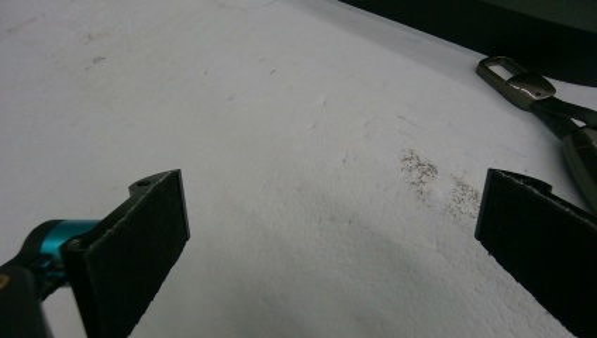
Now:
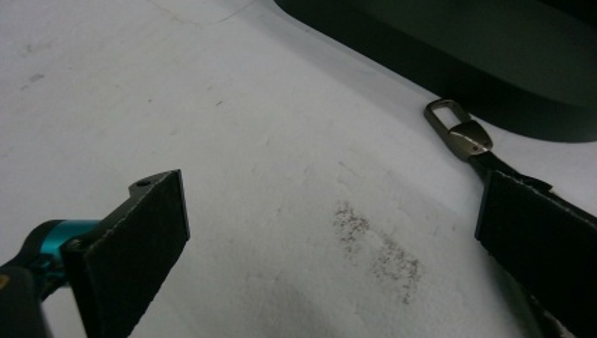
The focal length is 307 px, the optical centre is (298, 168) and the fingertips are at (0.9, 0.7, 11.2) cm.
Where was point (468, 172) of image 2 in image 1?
[532, 119]
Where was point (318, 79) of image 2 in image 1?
[366, 47]
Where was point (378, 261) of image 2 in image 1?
[452, 201]
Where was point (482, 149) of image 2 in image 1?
[545, 95]
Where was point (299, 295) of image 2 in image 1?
[375, 235]
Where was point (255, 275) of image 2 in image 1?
[328, 218]
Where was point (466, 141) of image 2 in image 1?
[524, 92]
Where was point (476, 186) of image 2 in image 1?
[542, 131]
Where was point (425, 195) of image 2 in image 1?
[491, 141]
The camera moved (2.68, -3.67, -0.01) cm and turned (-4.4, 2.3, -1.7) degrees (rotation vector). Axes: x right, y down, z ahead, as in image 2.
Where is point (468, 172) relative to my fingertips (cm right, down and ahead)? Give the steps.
Match in image 1: (532, 119)
Lens distortion: small
Corrected for the turn = (532, 119) rotated by (4.4, -2.3, 1.7) degrees = (518, 103)
Parallax in y = 103 - 172 = -69 px
Pixels from centre = 103 - 168 = -65 px
Depth = (focal length * move down - pixels from centre * move ahead) / parallax = (307 * (-3.67) - (-65) * (-0.01)) / (-69) = (-1126.69 - 0.65) / (-69) = -1127.34 / (-69) = 16.3 cm
Right of the camera = (x - centre x) * depth / focal length = (468 - 298) * 16.3 / 307 = 9.0 cm
Down from the camera = (y - centre y) * depth / focal length = (172 - 168) * 16.3 / 307 = 0.2 cm
From the fingertips = (right, down, depth) - fingertips = (9.0, 0.2, 16.3) - (0.9, 0.7, 11.2) = (8.1, -0.5, 5.1) cm
If I closed now, would that point be between the fingertips? no
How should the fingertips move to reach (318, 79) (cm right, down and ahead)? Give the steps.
Match in image 1: (366, 47)
Lens distortion: small
Corrected for the turn = (366, 47) rotated by (4.4, -2.3, 1.7) degrees = (359, 22)
Parallax in y = 22 - 79 = -57 px
Pixels from centre = 22 - 168 = -146 px
Depth = (focal length * move down - pixels from centre * move ahead) / parallax = (307 * (-3.67) - (-146) * (-0.01)) / (-57) = (-1126.69 - 1.46) / (-57) = -1128.15 / (-57) = 19.8 cm
Right of the camera = (x - centre x) * depth / focal length = (318 - 298) * 19.8 / 307 = 1.3 cm
Down from the camera = (y - centre y) * depth / focal length = (79 - 168) * 19.8 / 307 = -5.7 cm
From the fingertips = (right, down, depth) - fingertips = (1.3, -5.7, 19.8) - (0.9, 0.7, 11.2) = (0.4, -6.4, 8.6) cm
If I closed now, would that point be between the fingertips? no
